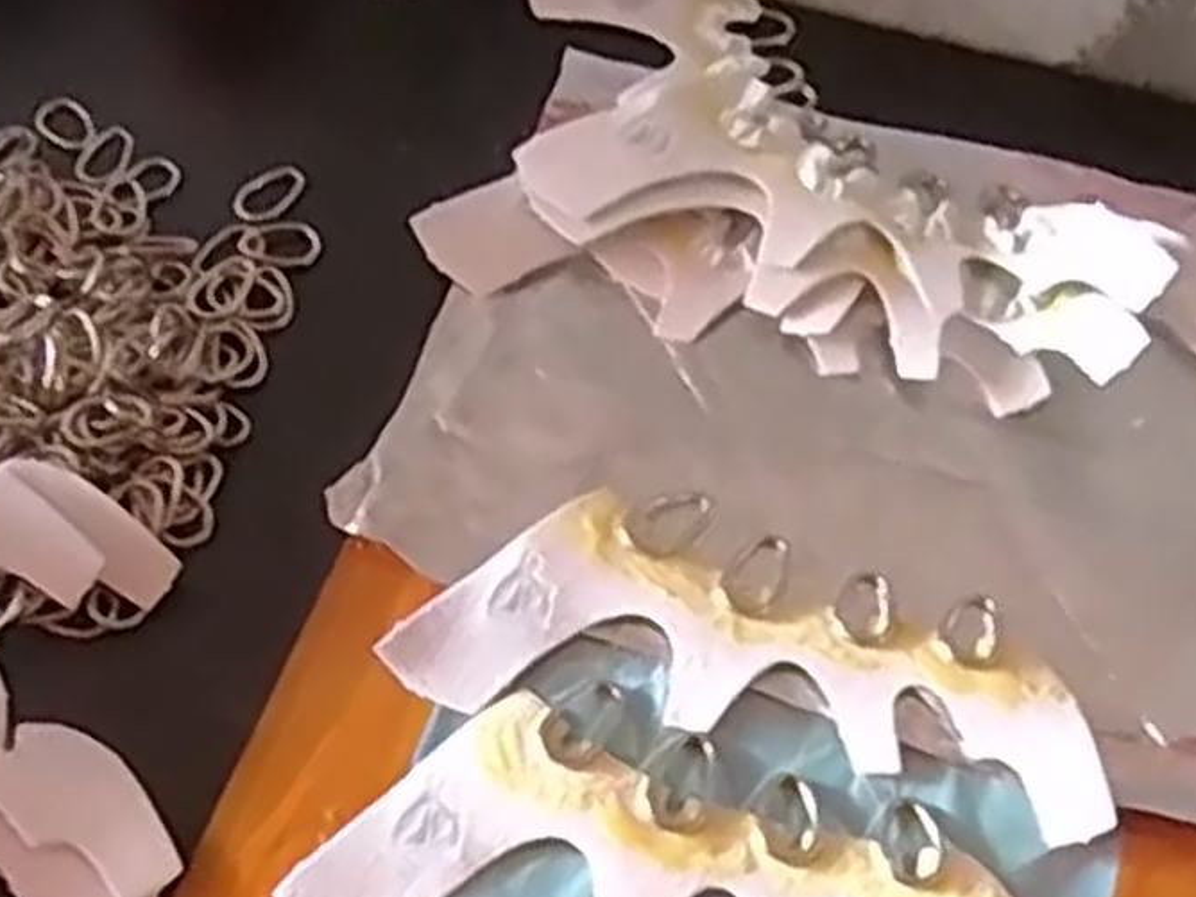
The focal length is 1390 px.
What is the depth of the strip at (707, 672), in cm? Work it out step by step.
Edges: (375, 653), (1117, 821)
True size: about 23.9 cm
Apparent size = sqrt((1117 - 375)^2 + (821 - 653)^2) = 761 px
Distance from the camera = focal length * true size / apparent size = 1390 * 23.9 / 761 = 43.7 cm
